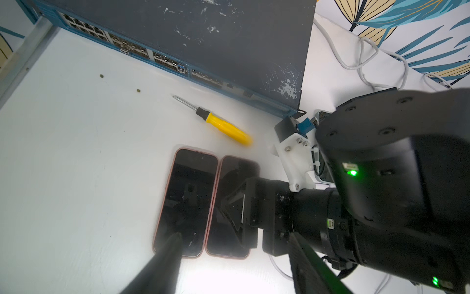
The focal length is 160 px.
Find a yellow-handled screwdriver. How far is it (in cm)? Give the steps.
Pixel: (226, 127)
Endpoints: (172, 95), (251, 143)
Apparent size = √((251 − 172)² + (143 − 95)²) = 92 px
Actual size ≈ 16.3 cm
Distance = focal length × actual size / apparent size = 160 × 16.3 / 92 = 28.3 cm
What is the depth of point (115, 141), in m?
0.26
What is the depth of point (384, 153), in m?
0.08
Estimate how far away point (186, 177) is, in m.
0.26
